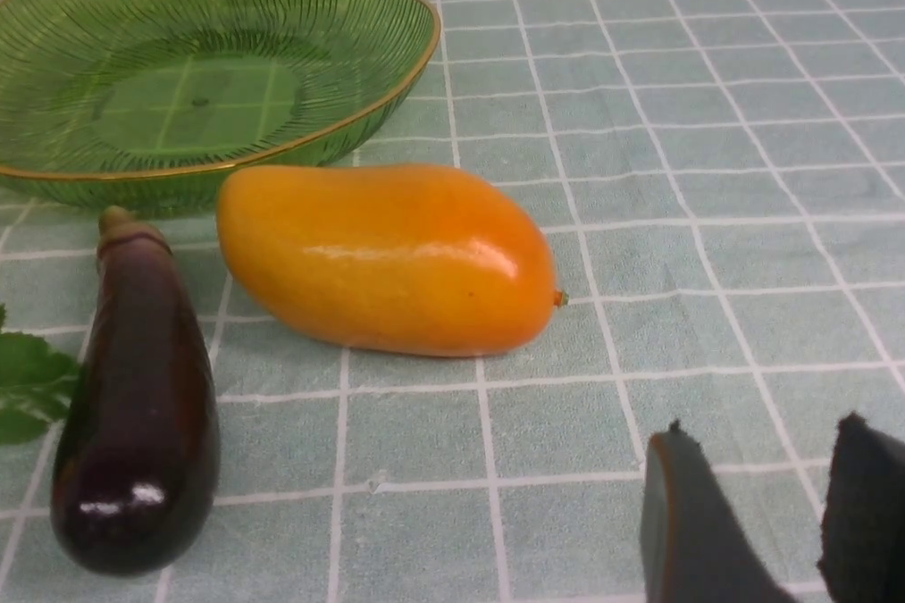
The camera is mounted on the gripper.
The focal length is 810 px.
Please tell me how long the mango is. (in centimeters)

The maximum extent of the mango is roughly 11.0 cm.

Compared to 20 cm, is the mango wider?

No

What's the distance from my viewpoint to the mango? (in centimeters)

The camera is separated from the mango by 25.4 cm.

